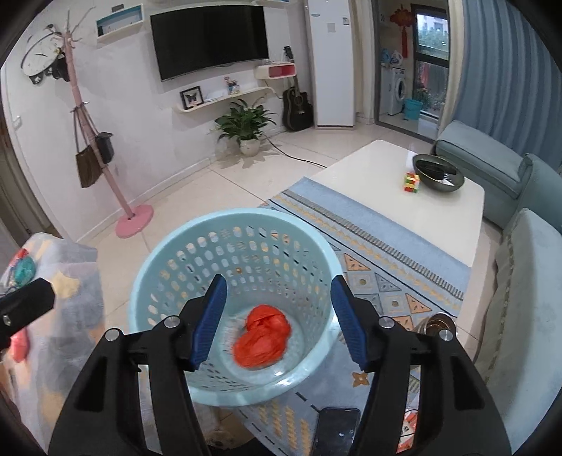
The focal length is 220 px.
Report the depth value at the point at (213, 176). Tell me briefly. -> The point at (213, 176) is at a depth of 67.4 inches.
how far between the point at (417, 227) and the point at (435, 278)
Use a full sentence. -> A string stretched from the point at (417, 227) to the point at (435, 278) would measure 7.4 inches.
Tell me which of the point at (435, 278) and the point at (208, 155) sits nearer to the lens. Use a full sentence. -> For the point at (435, 278) versus the point at (208, 155), closer to the camera is the point at (435, 278).
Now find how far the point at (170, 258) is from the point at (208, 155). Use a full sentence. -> The actual distance between the point at (208, 155) and the point at (170, 258) is close to 70.4 inches.
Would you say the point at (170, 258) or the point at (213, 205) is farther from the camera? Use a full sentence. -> Between the point at (170, 258) and the point at (213, 205), the greater distance from the camera belongs to the point at (213, 205).
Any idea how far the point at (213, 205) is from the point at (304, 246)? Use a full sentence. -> The estimated distance from the point at (304, 246) to the point at (213, 205) is 49.9 inches.
